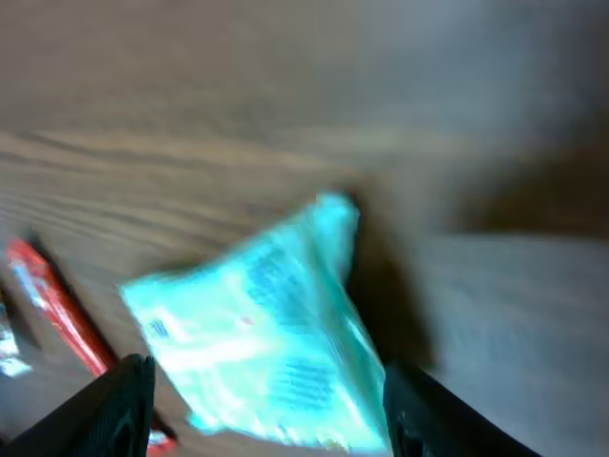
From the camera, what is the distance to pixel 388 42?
0.346ft

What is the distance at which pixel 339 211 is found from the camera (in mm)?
125

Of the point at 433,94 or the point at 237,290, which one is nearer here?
the point at 433,94

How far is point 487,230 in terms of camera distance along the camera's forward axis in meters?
0.113

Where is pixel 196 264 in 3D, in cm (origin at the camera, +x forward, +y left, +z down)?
(17.3, 4.7, 1.5)

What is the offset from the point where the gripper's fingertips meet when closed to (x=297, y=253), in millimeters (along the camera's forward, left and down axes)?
(30, -5, -27)

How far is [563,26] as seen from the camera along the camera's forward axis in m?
0.089

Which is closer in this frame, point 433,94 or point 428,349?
point 433,94

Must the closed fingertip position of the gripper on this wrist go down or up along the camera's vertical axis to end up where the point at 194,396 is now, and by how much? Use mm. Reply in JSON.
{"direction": "down", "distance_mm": 36}

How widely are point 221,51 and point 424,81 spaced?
0.064 metres

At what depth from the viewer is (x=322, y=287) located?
0.126 m

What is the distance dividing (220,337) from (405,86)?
104 mm

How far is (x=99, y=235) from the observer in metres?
0.200

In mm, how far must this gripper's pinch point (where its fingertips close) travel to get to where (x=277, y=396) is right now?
58

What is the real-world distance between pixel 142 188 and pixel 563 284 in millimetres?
151

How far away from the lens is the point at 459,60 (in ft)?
0.329

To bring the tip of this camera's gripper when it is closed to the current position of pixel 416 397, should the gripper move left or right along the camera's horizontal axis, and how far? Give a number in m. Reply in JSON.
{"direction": "right", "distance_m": 0.028}

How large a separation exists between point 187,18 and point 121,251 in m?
0.117

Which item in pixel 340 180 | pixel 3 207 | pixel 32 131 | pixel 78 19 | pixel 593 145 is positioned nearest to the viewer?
pixel 593 145

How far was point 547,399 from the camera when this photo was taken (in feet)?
0.407

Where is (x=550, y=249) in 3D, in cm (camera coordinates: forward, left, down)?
(10.8, -6.1, 0.5)

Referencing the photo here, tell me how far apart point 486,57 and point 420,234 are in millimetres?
48

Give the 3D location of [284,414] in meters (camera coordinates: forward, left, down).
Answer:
(0.148, 0.007, 0.067)

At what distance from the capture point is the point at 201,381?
165mm

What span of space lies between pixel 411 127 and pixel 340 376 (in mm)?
77

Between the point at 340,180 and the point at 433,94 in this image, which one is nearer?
the point at 433,94

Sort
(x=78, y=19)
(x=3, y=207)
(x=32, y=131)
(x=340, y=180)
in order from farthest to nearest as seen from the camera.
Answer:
(x=3, y=207)
(x=32, y=131)
(x=78, y=19)
(x=340, y=180)
